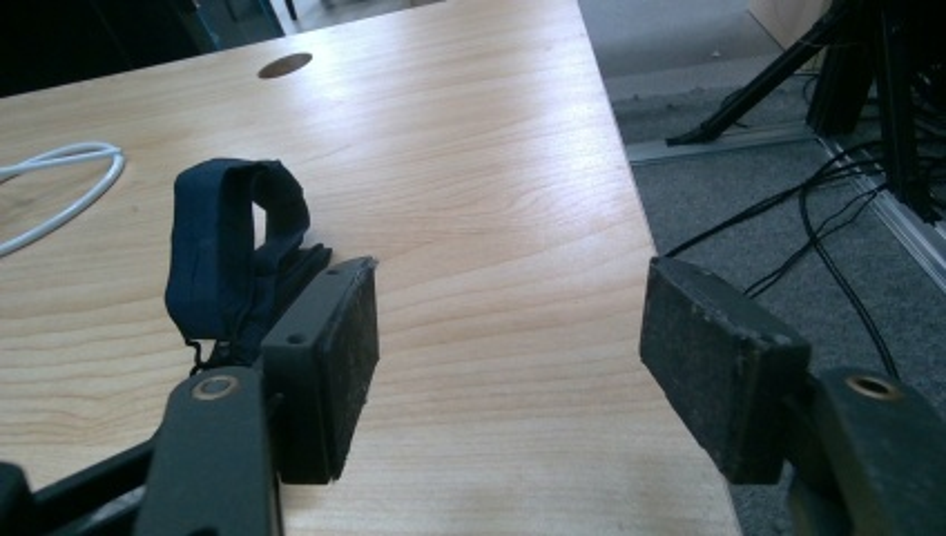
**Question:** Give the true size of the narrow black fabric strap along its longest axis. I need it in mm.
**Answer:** 66 millimeters

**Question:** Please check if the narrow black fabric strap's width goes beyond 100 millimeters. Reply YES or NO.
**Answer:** NO

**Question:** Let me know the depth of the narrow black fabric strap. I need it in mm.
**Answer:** 156 millimeters

